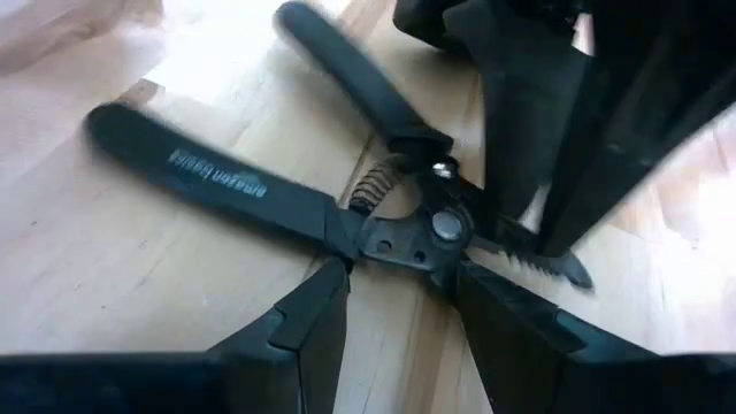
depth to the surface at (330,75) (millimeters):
131
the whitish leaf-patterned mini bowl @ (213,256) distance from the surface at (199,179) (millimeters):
no whitish leaf-patterned mini bowl in this image
